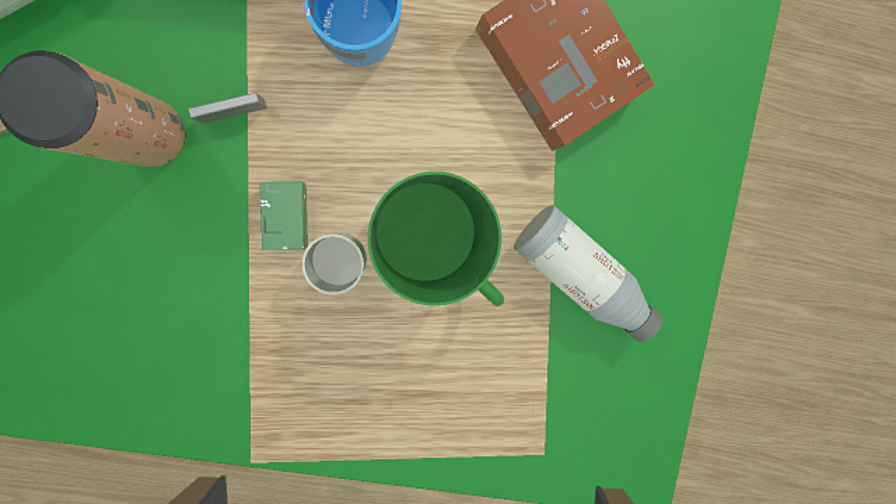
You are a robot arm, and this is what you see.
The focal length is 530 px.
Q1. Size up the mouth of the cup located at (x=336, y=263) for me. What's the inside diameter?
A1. roughly 4.2 centimetres

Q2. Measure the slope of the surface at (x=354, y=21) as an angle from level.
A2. roughly 0 deg

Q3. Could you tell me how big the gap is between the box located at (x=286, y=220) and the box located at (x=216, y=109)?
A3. roughly 5.7 centimetres

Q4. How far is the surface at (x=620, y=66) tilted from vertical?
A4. roughly 90 deg

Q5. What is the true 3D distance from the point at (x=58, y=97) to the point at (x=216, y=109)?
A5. roughly 11.7 centimetres

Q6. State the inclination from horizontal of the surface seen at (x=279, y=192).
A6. roughly 0 deg

